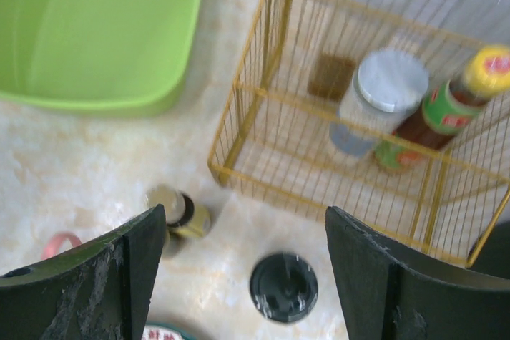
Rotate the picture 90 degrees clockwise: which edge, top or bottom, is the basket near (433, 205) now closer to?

bottom

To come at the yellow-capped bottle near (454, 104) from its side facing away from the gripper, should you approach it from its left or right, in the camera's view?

right

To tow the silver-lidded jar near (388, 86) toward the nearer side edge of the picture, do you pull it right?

yes

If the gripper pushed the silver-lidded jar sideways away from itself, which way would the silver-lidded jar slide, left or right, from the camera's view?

right

